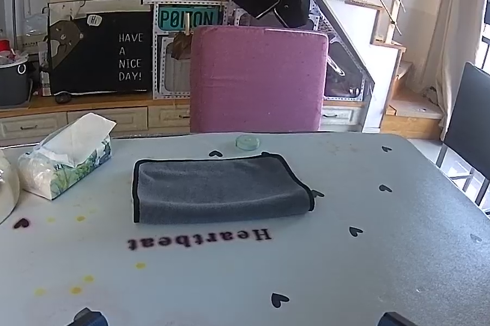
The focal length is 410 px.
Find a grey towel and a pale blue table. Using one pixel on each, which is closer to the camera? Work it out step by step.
Grey towel: at (217, 190), depth: about 70.3 cm
Pale blue table: at (189, 292), depth: about 52.6 cm
Compare the depths: 52.6 < 70.3
Answer: pale blue table
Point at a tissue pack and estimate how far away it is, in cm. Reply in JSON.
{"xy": [68, 164], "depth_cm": 63.8}
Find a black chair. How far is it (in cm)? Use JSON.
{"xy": [483, 129], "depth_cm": 166.7}
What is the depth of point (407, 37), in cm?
282.0
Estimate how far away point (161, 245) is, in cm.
59.2
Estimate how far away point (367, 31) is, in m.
2.266
